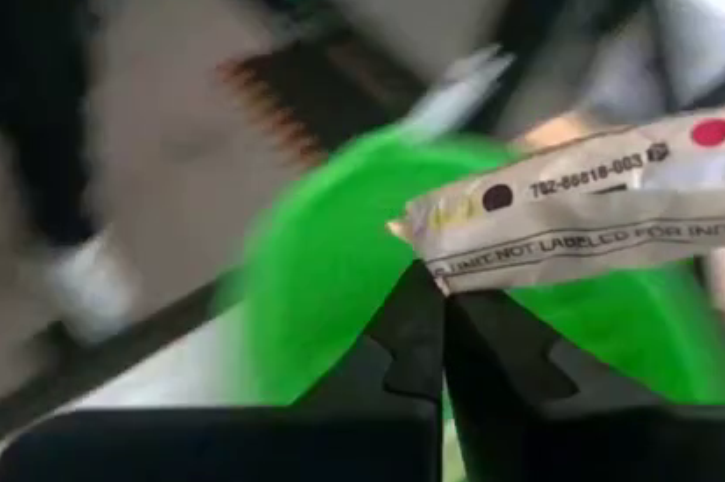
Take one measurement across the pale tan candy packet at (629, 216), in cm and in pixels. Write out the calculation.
Physical size ≈ 2.2 cm
Edges: (619, 128), (636, 267)
Apparent size = √((636 − 619)² + (267 − 128)²) = 140 px
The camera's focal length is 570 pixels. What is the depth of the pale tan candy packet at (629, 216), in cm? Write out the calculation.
Depth = focal length × physical size / apparent size = 570 × 2.2 / 140 = 9.0 cm
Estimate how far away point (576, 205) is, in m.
0.088
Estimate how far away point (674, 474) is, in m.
0.037
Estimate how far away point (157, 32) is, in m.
1.782
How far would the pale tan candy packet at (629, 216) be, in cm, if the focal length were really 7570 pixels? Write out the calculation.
Depth = focal length × physical size / apparent size = 7570 × 2.2 / 140 = 119.0 cm
